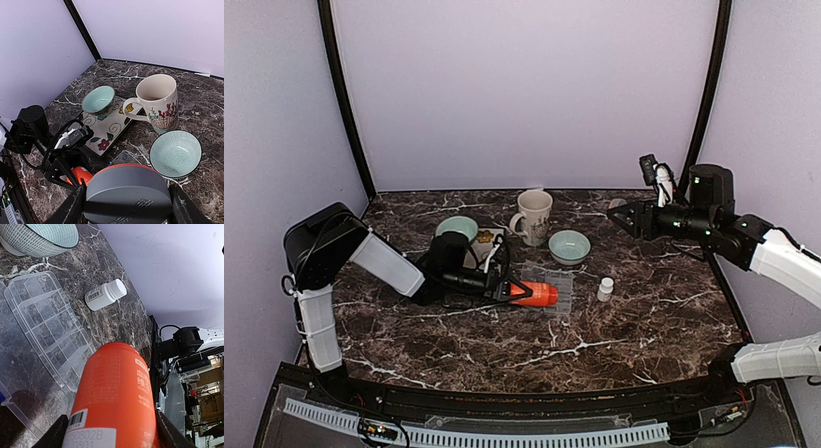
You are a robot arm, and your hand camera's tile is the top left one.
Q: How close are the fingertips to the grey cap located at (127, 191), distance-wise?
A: 28 millimeters from the fingertips.
